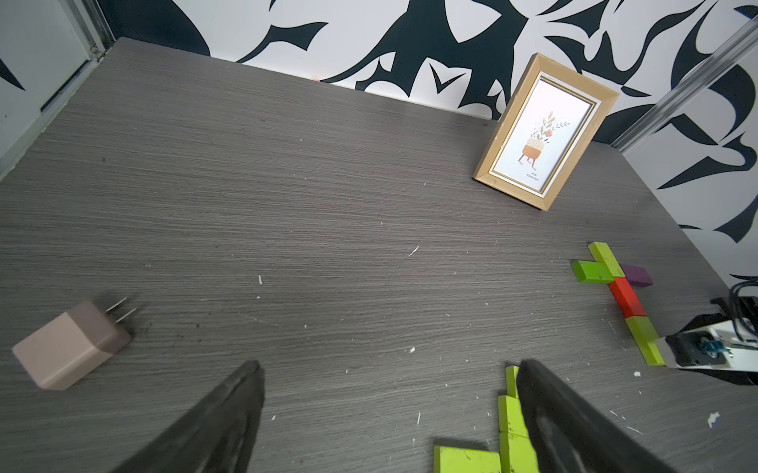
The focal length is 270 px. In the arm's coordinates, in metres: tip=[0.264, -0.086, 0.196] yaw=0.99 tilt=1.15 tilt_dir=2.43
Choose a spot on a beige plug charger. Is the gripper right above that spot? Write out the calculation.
Beige plug charger: at (80, 339)
Spot straight below the gripper: (328, 417)
Offset right in the image ~ -0.189 m
Offset up in the image ~ 0.039 m
Image right, in the arm's axes = (cos(yaw), sin(yaw)) = (cos(0.99), sin(0.99)) = (0.549, 0.836)
Image up, in the arm's axes = (-sin(yaw), cos(yaw)) = (-0.836, 0.549)
Move = offset right * image right + offset up * image up = -0.189 * (0.549, 0.836) + 0.039 * (-0.836, 0.549) = (-0.136, -0.137) m
Target = tip + move = (0.264, -0.086) + (-0.136, -0.137) = (0.128, -0.223) m
Distance to move = sqrt((-0.136)**2 + (-0.137)**2) = 0.193 m
Lined up (within 0.02 m)? 0.193 >= 0.02, so no
